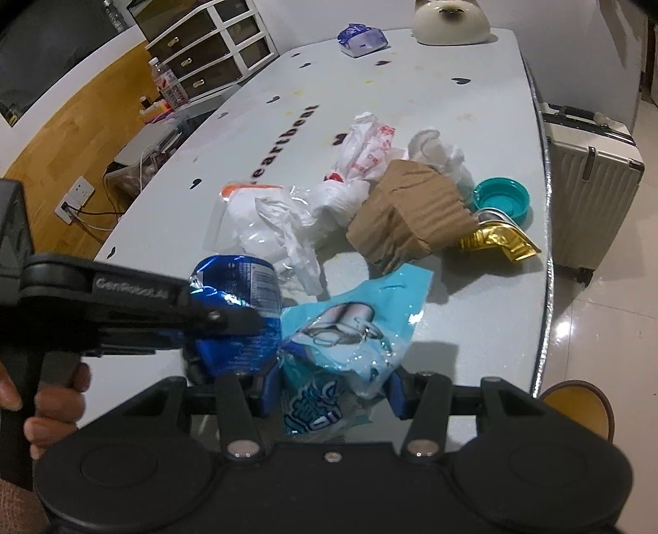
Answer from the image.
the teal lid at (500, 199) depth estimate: 9.0 inches.
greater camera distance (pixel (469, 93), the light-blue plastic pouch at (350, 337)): Pixel (469, 93).
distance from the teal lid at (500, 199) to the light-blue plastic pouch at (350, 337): 7.9 inches.
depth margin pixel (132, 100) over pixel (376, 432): 26.8 inches.
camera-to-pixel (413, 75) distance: 16.4 inches.
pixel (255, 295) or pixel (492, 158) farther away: Pixel (492, 158).
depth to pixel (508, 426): 2.3 inches.
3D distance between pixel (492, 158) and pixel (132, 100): 50.9 inches.
